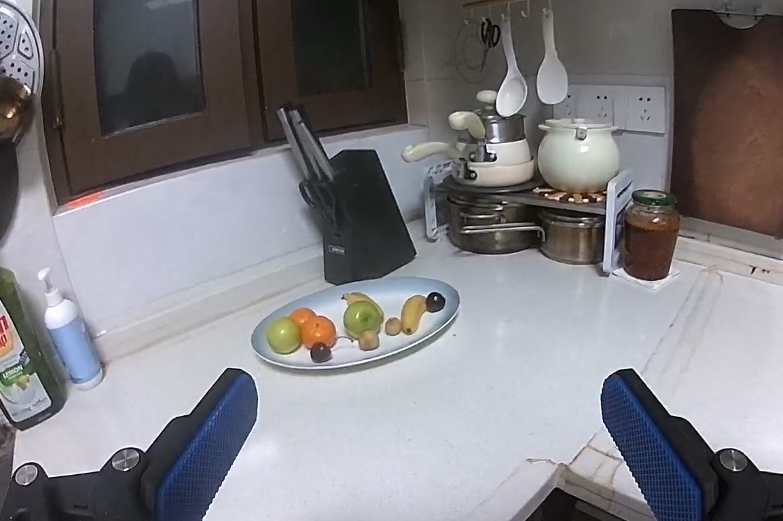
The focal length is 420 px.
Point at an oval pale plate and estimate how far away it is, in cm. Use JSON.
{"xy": [390, 293], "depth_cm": 68.1}
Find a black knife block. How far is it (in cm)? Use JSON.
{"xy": [371, 243], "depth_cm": 72.9}
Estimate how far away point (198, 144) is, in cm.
60.3
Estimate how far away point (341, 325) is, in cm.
60.6
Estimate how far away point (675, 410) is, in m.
0.370
